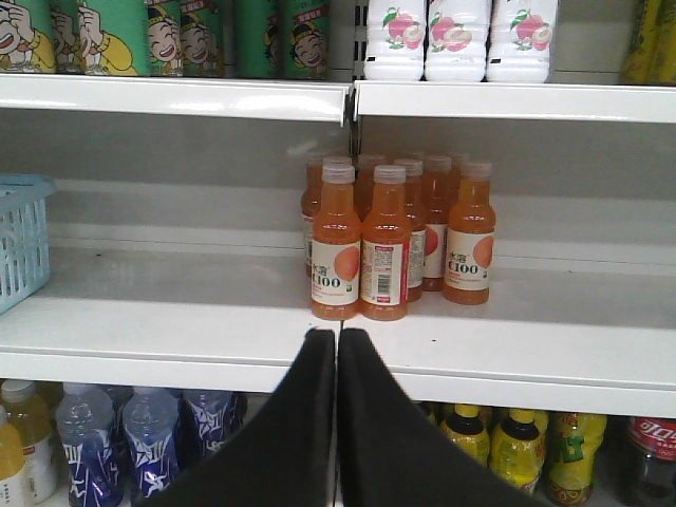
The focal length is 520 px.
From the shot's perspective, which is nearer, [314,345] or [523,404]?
[314,345]

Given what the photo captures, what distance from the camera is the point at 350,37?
2.550ft

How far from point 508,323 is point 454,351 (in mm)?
112

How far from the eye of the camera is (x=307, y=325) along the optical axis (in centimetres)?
65.4

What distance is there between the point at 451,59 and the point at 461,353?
32.2 centimetres

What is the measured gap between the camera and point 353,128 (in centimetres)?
82.0

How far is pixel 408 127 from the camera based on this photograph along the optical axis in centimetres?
82.6

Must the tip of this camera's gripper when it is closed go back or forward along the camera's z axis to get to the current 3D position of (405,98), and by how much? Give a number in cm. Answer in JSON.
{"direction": "forward", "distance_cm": 34.3}

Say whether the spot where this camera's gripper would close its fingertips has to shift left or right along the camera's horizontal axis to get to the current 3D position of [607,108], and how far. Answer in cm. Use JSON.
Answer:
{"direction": "right", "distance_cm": 23.7}

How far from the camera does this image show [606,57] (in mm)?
768

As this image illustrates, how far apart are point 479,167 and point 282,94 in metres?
0.317

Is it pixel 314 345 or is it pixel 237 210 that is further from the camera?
pixel 237 210

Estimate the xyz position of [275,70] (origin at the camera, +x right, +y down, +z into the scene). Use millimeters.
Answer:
(-86, -244, 757)

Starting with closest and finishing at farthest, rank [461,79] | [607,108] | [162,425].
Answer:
[607,108]
[461,79]
[162,425]

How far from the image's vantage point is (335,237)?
0.637m

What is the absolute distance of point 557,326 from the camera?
67.0 cm

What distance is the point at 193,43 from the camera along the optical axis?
66.4 centimetres

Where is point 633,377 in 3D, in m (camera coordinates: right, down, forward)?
(0.318, 0.148, 0.558)

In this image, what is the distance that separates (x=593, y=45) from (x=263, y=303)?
604 millimetres

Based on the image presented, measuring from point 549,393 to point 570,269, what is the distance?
36.8cm

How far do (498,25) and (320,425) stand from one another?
0.543m

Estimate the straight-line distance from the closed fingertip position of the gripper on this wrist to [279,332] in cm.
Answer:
52.9

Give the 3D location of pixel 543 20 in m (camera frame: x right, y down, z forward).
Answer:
(0.207, -0.216, 0.520)

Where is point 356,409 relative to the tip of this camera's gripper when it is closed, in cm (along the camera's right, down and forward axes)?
(0.3, -0.3, -3.7)

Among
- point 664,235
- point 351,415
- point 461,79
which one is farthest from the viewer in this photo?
point 664,235

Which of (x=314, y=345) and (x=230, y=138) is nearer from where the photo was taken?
(x=314, y=345)

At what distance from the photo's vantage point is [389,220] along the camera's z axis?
63.8 centimetres
